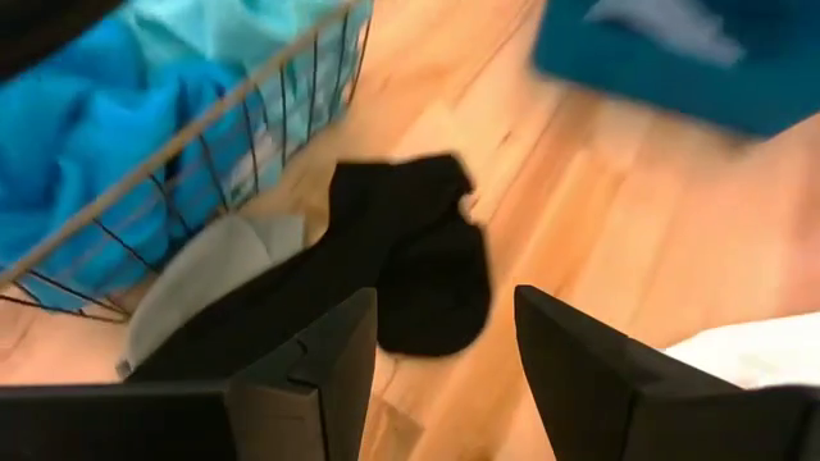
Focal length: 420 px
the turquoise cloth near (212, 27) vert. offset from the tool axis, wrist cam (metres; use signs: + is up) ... 0.08
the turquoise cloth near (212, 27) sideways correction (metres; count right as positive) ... -0.11
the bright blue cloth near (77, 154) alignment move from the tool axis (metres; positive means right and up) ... (-0.17, 0.03)
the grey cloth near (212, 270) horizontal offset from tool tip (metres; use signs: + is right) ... -0.13
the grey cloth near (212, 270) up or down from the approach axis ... down
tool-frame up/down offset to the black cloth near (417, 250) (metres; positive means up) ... -0.05
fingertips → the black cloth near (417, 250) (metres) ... 0.18
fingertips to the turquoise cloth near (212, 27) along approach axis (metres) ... 0.14
